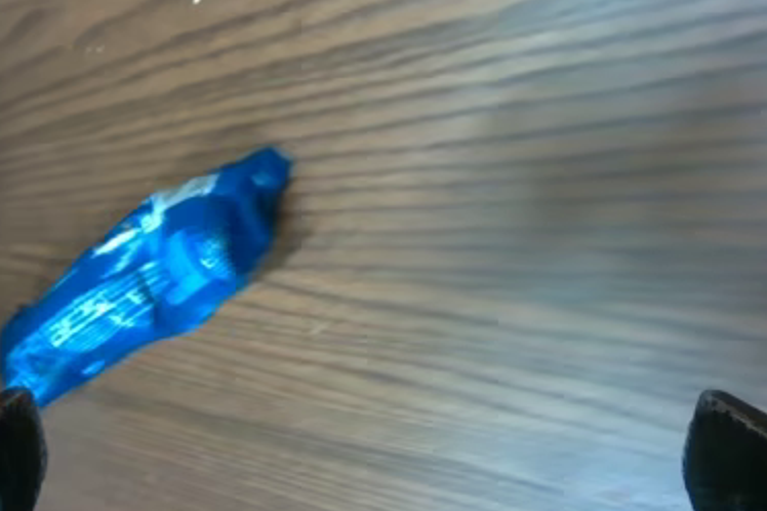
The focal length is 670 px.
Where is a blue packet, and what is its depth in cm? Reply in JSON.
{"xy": [146, 286], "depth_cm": 25.8}
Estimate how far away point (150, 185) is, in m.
0.303
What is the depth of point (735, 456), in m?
0.083
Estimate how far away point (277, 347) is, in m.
0.288
